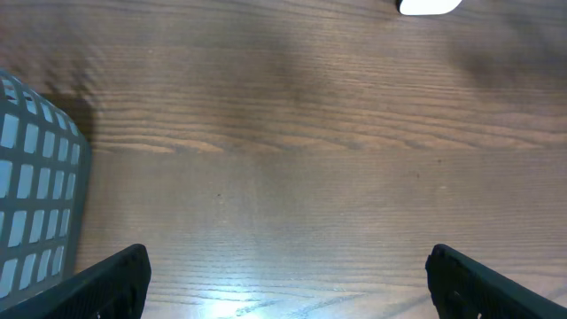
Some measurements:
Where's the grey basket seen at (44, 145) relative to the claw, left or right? Left.
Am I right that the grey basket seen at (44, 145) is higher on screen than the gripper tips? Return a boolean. True.
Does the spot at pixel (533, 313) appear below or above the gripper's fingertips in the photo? Below.
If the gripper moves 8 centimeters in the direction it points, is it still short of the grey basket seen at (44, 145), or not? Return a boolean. True
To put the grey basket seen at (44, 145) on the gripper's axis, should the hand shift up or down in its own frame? Down.
